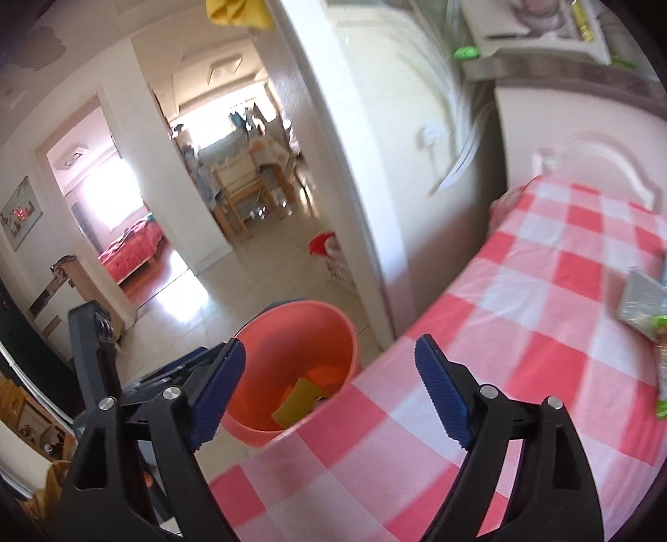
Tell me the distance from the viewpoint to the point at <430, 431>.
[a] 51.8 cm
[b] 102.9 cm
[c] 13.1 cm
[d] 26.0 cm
c
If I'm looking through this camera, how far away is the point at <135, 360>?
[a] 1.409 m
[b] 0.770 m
a
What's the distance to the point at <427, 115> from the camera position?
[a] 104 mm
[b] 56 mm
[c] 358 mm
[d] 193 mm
c
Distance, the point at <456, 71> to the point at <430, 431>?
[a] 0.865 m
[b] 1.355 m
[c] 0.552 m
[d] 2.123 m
c
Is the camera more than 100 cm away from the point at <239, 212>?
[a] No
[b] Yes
b
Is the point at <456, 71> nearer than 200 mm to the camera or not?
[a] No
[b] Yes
a
